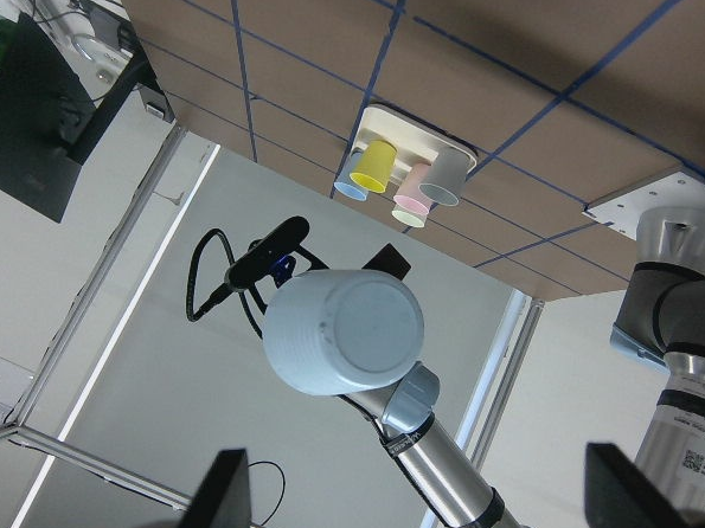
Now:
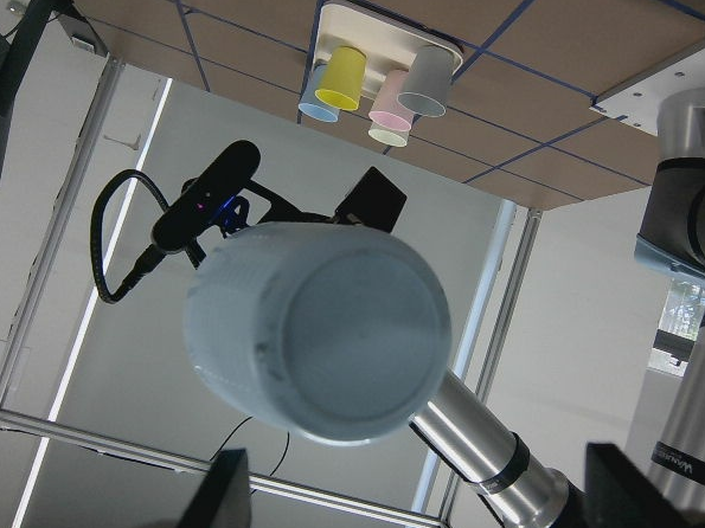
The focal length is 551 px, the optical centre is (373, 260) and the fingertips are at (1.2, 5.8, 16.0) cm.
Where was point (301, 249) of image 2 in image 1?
[346, 273]
